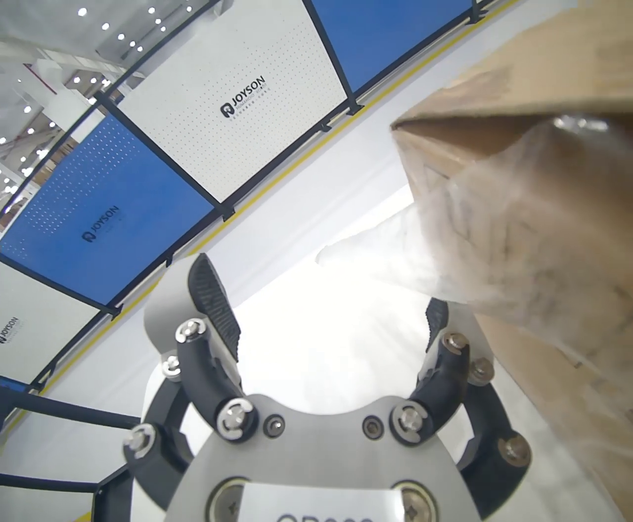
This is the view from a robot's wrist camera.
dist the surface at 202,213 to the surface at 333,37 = 5.5 ft
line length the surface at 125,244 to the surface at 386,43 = 8.6 ft
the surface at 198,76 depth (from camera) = 4.9 ft
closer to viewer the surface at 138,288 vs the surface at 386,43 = the surface at 386,43
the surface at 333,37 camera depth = 5.3 ft
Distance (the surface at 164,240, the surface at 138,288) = 1.8 ft
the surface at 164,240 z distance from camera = 6.5 ft
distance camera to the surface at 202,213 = 6.5 ft
